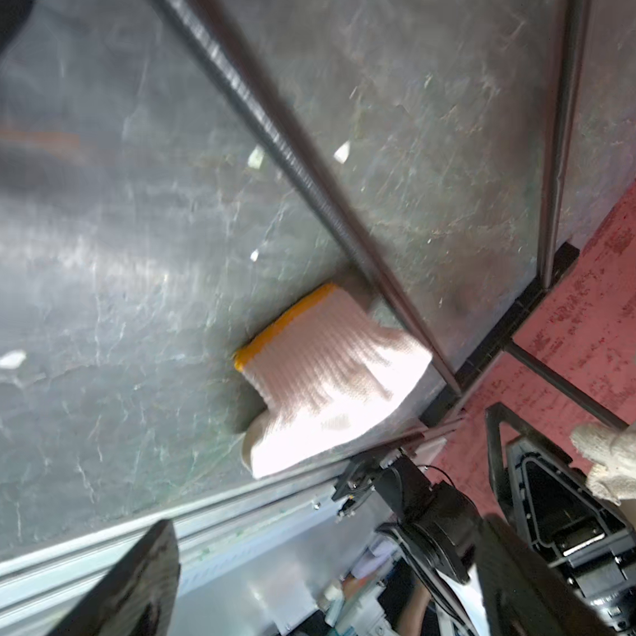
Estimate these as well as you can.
Operator: Please estimate how far the dirty cream glove at x=332, y=369 lies ahead of the gripper tips along its pointing axis. Use millimeters. Reply in plain English.
Robot: 110 mm along the approach axis.
Operator: Sighting down the gripper, is the dirty cream glove at x=332, y=369 within 39 mm of that line?
Robot: Yes.
